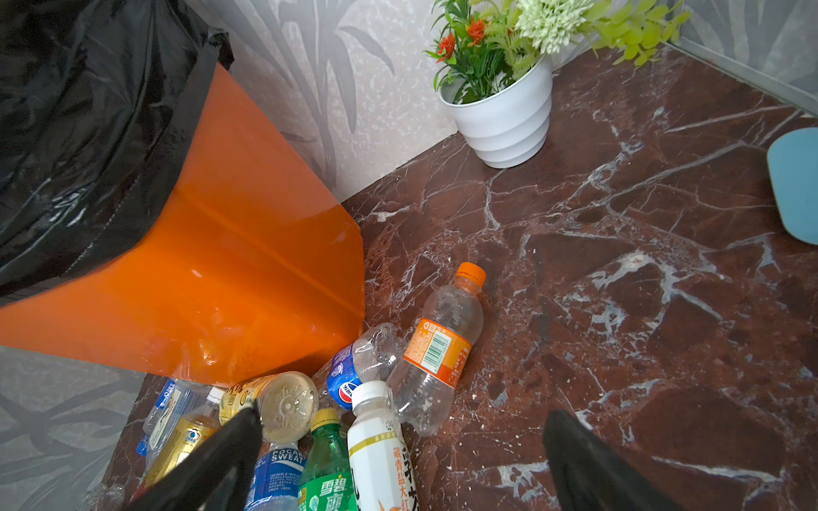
The white-and-orange tea bottle at (424, 378) is approximately 5.4 centimeters in width.
In the real world, the longest dimension of the white-and-orange tea bottle at (424, 378) is about 15.6 centimeters.
The estimated depth of the white-capped bottle at (379, 453) from the camera is 24.7 centimeters.
